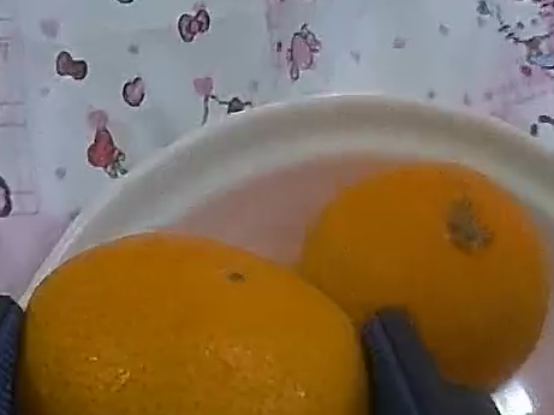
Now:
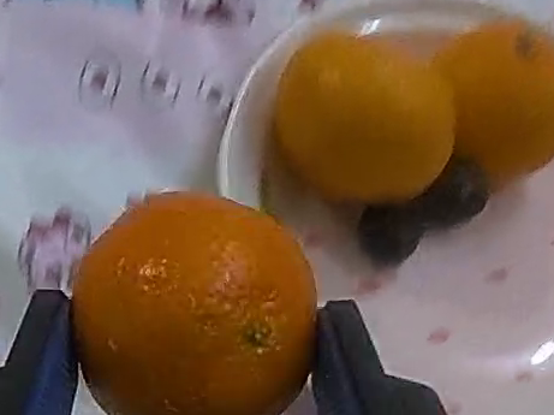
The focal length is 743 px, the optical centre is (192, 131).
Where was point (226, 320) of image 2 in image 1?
moved
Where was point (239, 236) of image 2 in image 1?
moved
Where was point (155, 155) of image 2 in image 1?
out of view
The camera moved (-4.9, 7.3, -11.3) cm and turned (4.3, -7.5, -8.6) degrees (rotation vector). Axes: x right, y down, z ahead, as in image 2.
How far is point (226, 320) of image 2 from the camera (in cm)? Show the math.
Same point in image 1: it moved, so can't triangulate
Depth ≈ 10.5 cm
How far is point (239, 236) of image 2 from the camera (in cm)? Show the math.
Same point in image 1: it moved, so can't triangulate
Depth ≈ 11.3 cm
